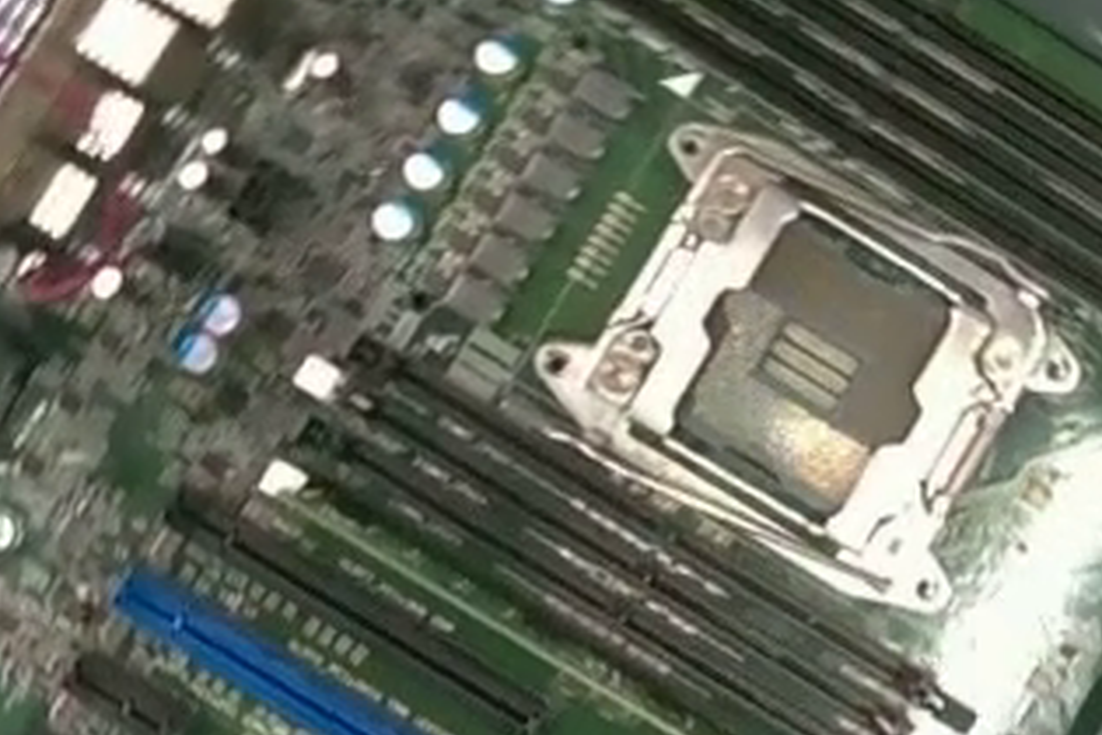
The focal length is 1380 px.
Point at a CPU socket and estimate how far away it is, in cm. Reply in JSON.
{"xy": [813, 365], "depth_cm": 30.4}
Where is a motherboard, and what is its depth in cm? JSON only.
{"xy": [655, 369], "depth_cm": 29.7}
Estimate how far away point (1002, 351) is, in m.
0.302
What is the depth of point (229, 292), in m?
0.302
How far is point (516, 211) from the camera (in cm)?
29.6
